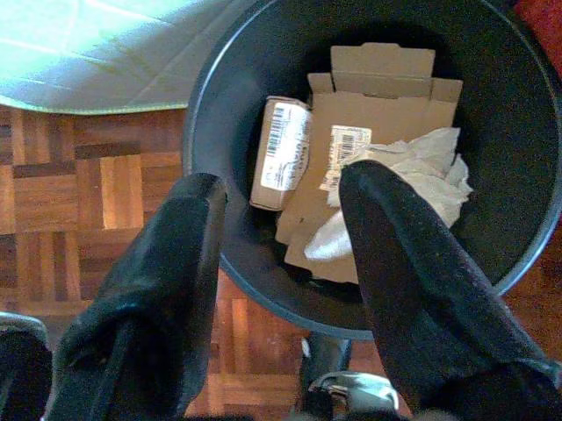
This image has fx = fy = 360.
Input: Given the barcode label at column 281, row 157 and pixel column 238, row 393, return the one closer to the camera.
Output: Looks like the barcode label at column 281, row 157.
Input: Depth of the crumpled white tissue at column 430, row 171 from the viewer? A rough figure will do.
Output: Its depth is about 37 centimeters.
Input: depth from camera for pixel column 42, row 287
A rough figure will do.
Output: 67 centimeters.
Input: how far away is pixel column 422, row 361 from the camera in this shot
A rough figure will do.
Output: Its depth is about 6 centimeters.
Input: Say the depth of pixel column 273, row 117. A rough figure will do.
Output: 39 centimeters or so.
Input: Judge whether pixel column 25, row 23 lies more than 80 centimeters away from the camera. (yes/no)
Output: no
